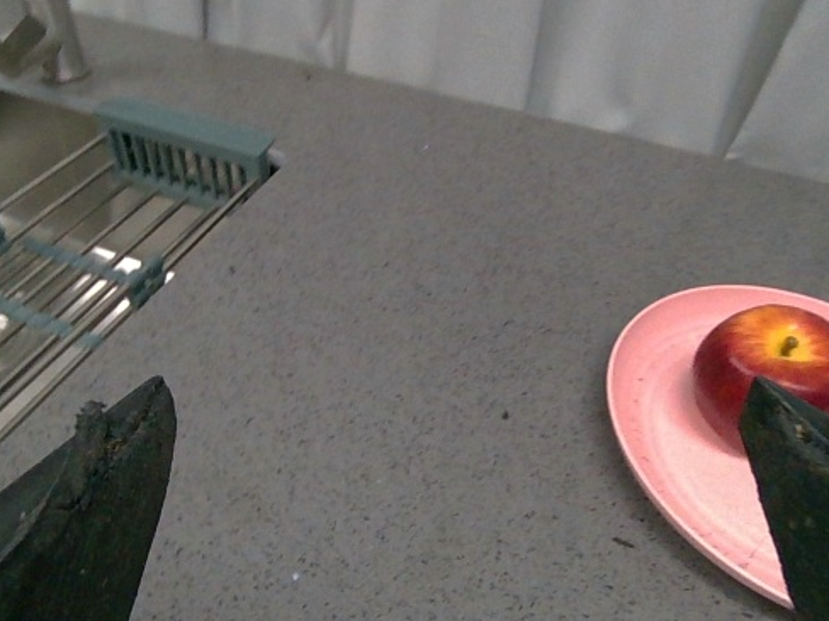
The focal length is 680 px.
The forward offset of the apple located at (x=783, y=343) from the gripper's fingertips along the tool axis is 0.217 meters.
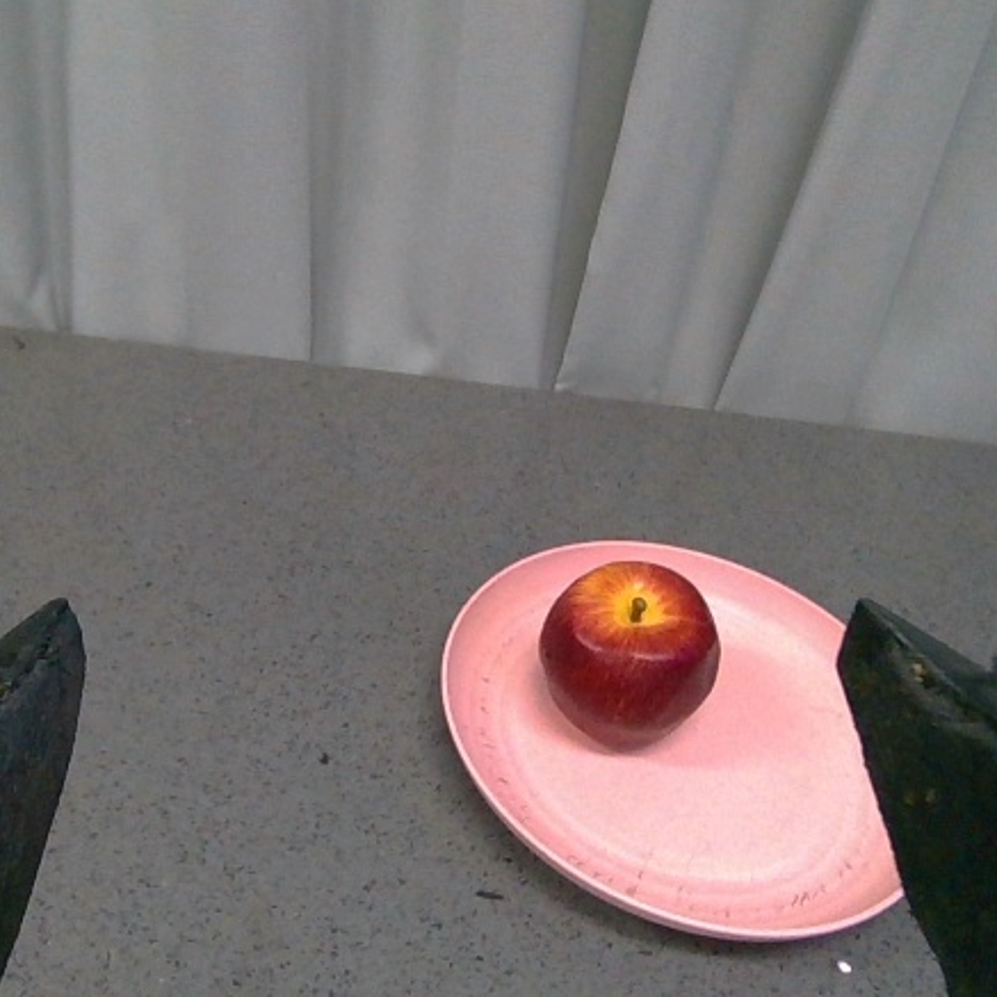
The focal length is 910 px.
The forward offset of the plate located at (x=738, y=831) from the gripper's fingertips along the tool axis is 0.184 meters.
